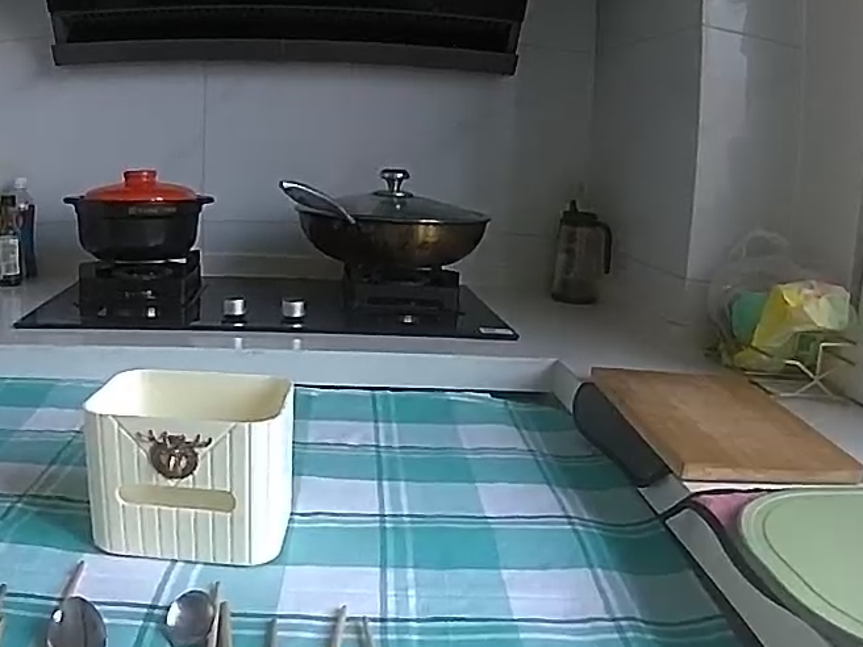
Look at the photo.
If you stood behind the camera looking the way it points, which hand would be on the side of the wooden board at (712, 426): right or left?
Right
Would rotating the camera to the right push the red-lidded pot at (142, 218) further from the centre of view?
Yes
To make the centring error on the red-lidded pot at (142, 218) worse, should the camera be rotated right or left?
Right
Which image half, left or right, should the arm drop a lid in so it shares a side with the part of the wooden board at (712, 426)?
Right
